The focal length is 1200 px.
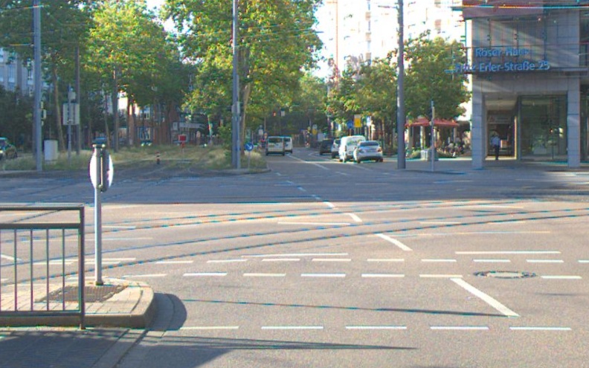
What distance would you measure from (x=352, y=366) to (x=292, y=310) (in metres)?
2.79

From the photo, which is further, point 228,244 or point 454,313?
point 228,244

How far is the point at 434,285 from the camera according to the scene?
13.1m

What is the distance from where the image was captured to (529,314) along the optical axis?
1085 cm

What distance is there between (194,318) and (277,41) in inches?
2592

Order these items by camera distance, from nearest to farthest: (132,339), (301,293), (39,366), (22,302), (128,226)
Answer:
(39,366)
(132,339)
(22,302)
(301,293)
(128,226)

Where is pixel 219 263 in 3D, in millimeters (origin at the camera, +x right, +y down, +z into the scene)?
(-964, 974, 15616)

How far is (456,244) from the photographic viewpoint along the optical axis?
18102 millimetres

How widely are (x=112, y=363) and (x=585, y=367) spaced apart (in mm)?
3285

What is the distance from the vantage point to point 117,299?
11.0 m

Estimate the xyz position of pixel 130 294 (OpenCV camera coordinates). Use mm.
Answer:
(-1552, 991, 11536)

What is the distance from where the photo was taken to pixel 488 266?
15.2 meters

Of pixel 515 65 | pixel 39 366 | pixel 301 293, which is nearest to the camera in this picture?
pixel 39 366

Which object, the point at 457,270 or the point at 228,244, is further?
the point at 228,244

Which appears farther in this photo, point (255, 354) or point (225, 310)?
point (225, 310)

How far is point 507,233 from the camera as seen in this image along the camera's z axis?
19886 mm

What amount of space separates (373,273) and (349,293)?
183 cm

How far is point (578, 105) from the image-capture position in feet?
204

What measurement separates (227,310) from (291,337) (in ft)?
5.65

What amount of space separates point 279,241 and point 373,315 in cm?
851

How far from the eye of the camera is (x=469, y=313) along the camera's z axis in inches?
432

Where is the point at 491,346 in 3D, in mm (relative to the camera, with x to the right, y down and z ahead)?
(1515, 1187, 9208)

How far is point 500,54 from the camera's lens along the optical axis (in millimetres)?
62313
